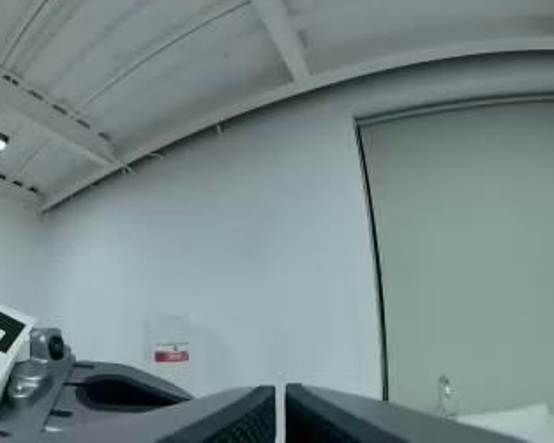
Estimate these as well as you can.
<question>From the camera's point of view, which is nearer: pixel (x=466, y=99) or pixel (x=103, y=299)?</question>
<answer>The nearer one is pixel (x=466, y=99).</answer>
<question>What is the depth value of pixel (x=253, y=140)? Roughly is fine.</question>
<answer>Approximately 1.8 m.</answer>
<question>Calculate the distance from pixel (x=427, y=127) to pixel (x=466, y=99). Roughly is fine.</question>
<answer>Estimated: 0.3 m.</answer>
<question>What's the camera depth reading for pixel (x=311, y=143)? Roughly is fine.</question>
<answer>About 1.6 m from the camera.</answer>
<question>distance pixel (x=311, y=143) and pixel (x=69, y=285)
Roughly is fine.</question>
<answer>Around 2.6 m.</answer>
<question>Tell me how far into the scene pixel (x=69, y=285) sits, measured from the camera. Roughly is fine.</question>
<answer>Close to 2.2 m.</answer>
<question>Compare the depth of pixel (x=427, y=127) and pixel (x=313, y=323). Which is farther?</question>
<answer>Pixel (x=427, y=127) is deeper.</answer>
